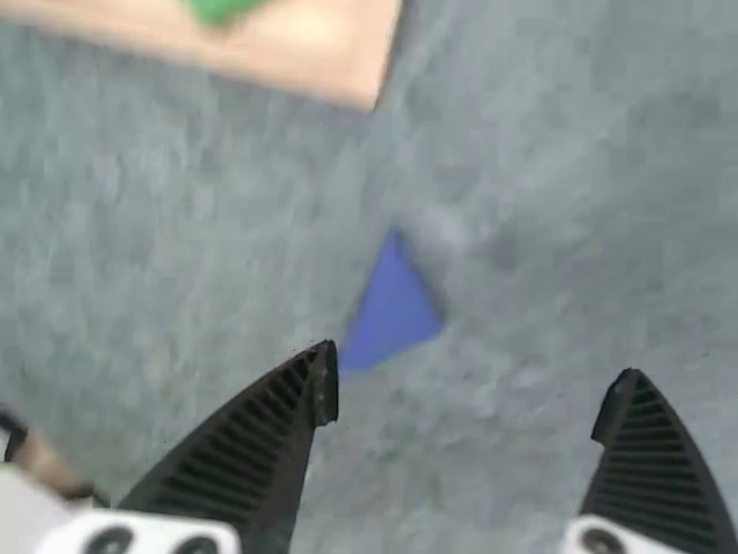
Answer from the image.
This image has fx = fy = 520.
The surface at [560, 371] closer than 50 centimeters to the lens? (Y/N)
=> Y
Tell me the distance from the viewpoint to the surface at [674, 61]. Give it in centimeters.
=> roughly 19.5 centimeters
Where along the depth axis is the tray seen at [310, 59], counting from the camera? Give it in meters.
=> roughly 0.174 meters
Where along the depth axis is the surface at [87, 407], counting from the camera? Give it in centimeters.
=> roughly 22.4 centimeters
